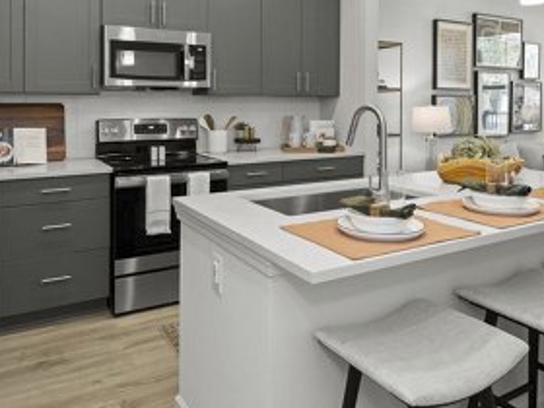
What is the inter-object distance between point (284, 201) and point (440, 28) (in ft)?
13.2

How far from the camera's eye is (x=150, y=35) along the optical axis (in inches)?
131

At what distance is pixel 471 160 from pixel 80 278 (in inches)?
89.0

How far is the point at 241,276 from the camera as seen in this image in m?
1.62

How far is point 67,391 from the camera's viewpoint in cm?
244

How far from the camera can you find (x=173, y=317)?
3215 millimetres

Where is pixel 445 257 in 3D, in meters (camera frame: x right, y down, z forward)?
(0.61, 0.18, 1.84)

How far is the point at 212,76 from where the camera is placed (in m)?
3.64

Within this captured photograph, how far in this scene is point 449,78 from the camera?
551 centimetres

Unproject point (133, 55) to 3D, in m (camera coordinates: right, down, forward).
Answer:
(-0.94, -1.01, 3.33)

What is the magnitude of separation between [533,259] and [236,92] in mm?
2377

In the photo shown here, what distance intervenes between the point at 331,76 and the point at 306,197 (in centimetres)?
222

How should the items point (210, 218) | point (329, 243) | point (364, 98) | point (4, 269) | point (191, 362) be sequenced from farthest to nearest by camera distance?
point (364, 98) → point (4, 269) → point (191, 362) → point (210, 218) → point (329, 243)

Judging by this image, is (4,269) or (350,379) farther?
(4,269)

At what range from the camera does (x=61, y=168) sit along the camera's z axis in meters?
3.11

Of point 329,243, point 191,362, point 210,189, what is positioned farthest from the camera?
point 210,189

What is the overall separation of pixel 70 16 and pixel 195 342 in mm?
2249

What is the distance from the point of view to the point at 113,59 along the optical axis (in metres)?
3.27

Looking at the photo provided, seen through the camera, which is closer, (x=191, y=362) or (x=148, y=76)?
(x=191, y=362)

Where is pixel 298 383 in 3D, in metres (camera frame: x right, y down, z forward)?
(0.07, 0.50, 1.55)

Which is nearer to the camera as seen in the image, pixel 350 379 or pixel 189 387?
pixel 350 379

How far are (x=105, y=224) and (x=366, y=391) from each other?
6.48 ft

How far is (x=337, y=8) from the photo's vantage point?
13.5ft
